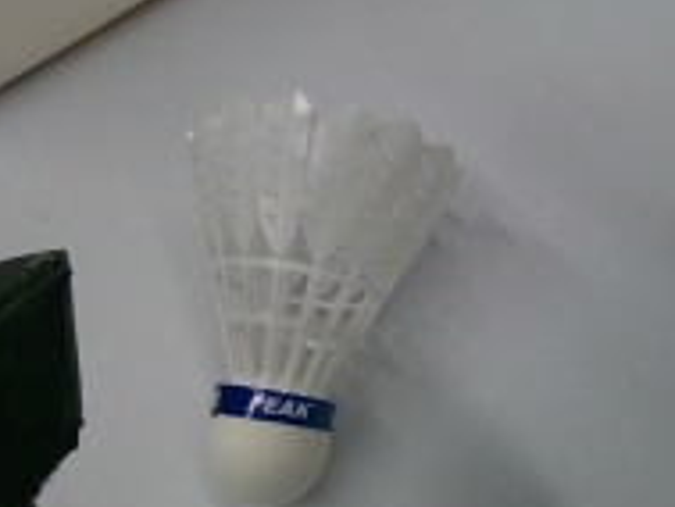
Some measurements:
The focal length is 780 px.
In terms of distance to the camera, between the spot at (601, 133) and the spot at (51, 33) the larger belongs to the spot at (51, 33).
The picture puts the spot at (251, 87) at a depth of 24.0cm.
The spot at (226, 426) is at a depth of 15.6cm.
The spot at (23, 430) appears at a camera distance of 6.8cm.
As far as I can tell, the spot at (401, 405) is 17.5cm from the camera.
